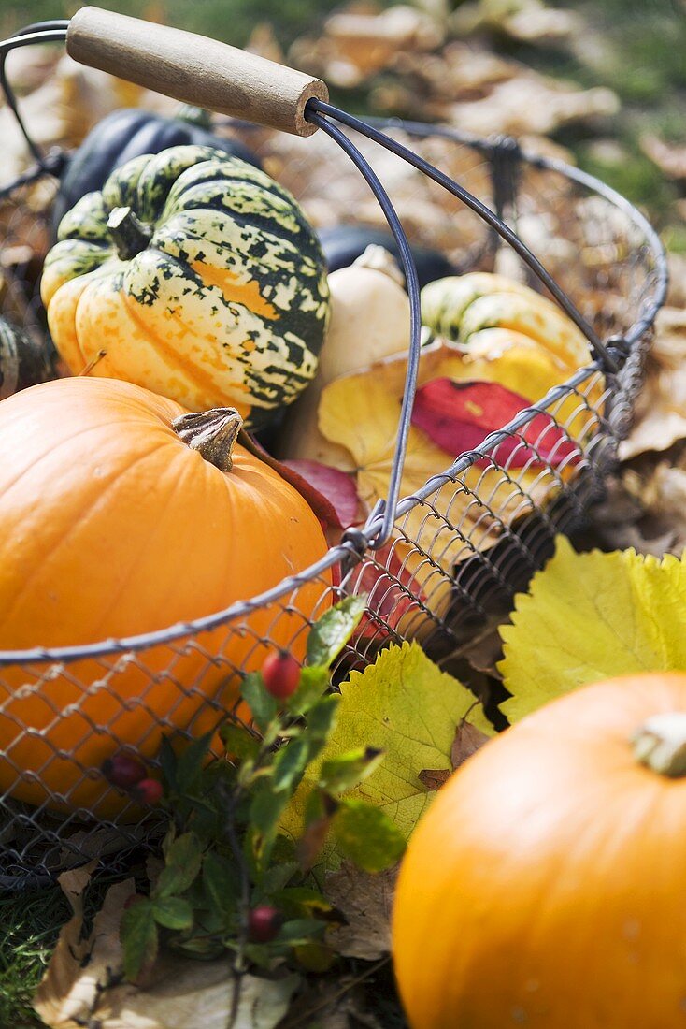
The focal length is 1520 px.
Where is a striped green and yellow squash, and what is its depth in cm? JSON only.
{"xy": [192, 284], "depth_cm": 57.6}
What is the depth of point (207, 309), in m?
0.577
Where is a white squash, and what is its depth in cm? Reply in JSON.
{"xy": [350, 347], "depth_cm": 64.5}
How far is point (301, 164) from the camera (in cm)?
94.4
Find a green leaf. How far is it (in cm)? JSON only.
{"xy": [397, 730], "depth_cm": 53.3}
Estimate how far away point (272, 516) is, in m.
0.526
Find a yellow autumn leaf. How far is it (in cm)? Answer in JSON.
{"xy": [457, 500], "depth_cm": 61.0}
